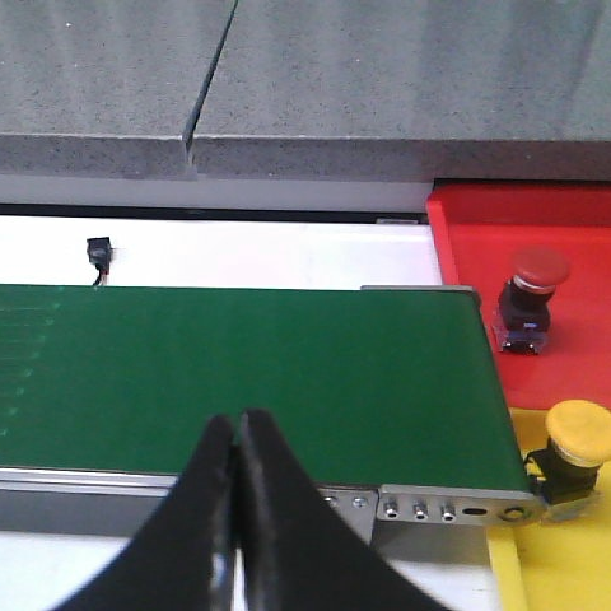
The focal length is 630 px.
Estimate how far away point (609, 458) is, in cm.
32.3
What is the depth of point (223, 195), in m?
0.605
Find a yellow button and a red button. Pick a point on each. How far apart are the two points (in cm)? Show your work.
Yellow button: pixel (587, 435), depth ≈ 32.9 cm
Red button: pixel (541, 266), depth ≈ 42.7 cm
Offset in the image plane ≈ 9.5 cm
Depth offset = 42.7 - 32.9 = 9.8 cm
Total distance = √(offset in the image plane² + depth offset²) = √(9.5² + 9.8²) = 13.6 cm
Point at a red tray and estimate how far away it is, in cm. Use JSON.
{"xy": [592, 359], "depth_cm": 46.2}
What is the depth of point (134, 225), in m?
0.618
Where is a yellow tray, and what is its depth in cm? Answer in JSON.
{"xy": [584, 563], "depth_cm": 35.6}
